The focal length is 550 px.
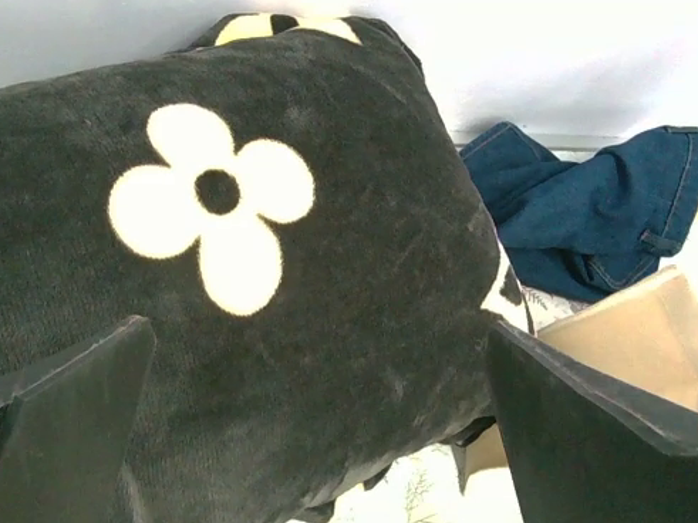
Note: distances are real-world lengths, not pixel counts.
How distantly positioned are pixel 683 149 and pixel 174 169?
2.133 ft

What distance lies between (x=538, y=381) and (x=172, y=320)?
18.2cm

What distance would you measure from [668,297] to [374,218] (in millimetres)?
217

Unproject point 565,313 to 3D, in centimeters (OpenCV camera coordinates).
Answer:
(25.6, 6.2, 66.5)

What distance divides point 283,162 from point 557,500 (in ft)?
0.752

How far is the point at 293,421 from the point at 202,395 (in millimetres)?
54

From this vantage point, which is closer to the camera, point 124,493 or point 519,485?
point 519,485

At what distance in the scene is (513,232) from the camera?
585 millimetres

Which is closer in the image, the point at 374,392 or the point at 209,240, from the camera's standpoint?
the point at 209,240

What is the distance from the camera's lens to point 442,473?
530mm

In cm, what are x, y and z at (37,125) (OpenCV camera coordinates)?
(-15.2, -6.6, 26.2)

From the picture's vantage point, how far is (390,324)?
31.8cm

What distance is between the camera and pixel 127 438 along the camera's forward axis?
0.436ft

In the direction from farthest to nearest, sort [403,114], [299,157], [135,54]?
[135,54] → [403,114] → [299,157]

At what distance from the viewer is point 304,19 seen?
0.473 meters

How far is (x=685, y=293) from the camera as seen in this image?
37.1cm

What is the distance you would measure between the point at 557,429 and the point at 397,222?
229mm

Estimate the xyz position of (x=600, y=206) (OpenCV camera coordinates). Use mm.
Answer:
(284, -62, 634)

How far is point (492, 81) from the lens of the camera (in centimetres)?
65.4

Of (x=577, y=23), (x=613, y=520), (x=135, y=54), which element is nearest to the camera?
(x=613, y=520)

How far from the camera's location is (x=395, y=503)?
50.3 centimetres

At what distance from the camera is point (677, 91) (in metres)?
0.779
